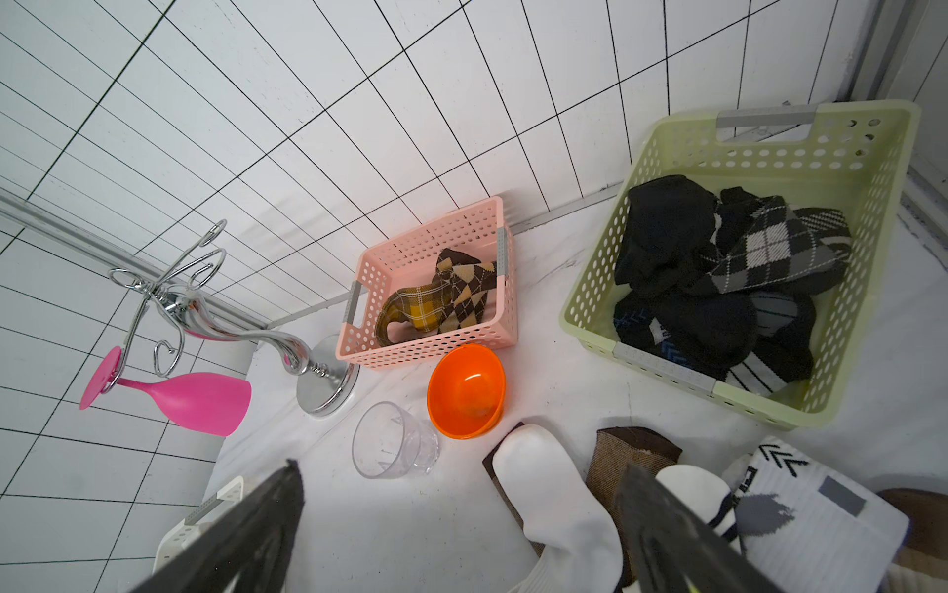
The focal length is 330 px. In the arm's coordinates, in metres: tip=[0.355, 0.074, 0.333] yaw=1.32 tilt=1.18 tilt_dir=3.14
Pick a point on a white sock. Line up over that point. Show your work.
White sock: pixel (568, 522)
Spot straight below the gripper: (630, 542)
Offset right in the picture ≈ -0.041 m
Offset up in the picture ≈ 0.012 m
Picture right, in the arm's axes = (cos(yaw), sin(yaw)) = (cos(1.32), sin(1.32)) = (0.248, 0.969)
Picture up, in the arm's axes = (-sin(yaw), cos(yaw)) = (-0.969, 0.248)
Move = offset right × picture right + offset up × picture up = -0.041 × (0.248, 0.969) + 0.012 × (-0.969, 0.248) = (-0.022, -0.037) m
New position = tip + move = (0.355, 0.074) + (-0.022, -0.037) = (0.333, 0.037) m
Distance to move = √((-0.022)² + (-0.037)²) = 0.043 m
Already lined up (within 0.02 m)? 0.043 ≥ 0.02, so no
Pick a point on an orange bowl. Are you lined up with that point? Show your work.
Orange bowl: pixel (469, 377)
Spot straight below the gripper: (630, 542)
Offset right in the picture ≈ -0.154 m
Offset up in the picture ≈ 0.175 m
Picture right, in the arm's axes = (cos(yaw), sin(yaw)) = (cos(1.32), sin(1.32)) = (0.248, 0.969)
Picture up, in the arm's axes = (-sin(yaw), cos(yaw)) = (-0.969, 0.248)
Move = offset right × picture right + offset up × picture up = -0.154 × (0.248, 0.969) + 0.175 × (-0.969, 0.248) = (-0.208, -0.106) m
New position = tip + move = (0.355, 0.074) + (-0.208, -0.106) = (0.147, -0.032) m
Distance to move = √((-0.208)² + (-0.106)²) = 0.233 m
Lined up (within 0.02 m)? 0.233 ≥ 0.02, so no
